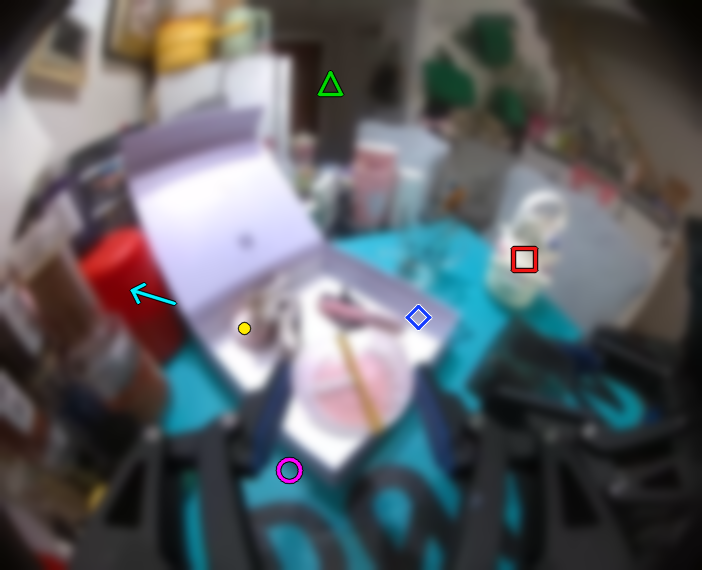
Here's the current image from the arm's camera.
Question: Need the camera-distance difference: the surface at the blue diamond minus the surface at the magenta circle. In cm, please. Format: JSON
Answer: {"estimate_cm": 13.2}

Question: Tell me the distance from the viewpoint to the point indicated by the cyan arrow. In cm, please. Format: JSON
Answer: {"estimate_cm": 20.5}

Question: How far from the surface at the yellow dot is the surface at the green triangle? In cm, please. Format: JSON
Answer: {"estimate_cm": 375.7}

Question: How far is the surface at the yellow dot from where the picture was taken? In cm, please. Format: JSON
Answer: {"estimate_cm": 29.6}

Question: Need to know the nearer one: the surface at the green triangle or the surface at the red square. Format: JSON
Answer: {"estimate": "surface at the red square"}

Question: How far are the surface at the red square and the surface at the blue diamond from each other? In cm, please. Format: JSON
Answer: {"estimate_cm": 18.4}

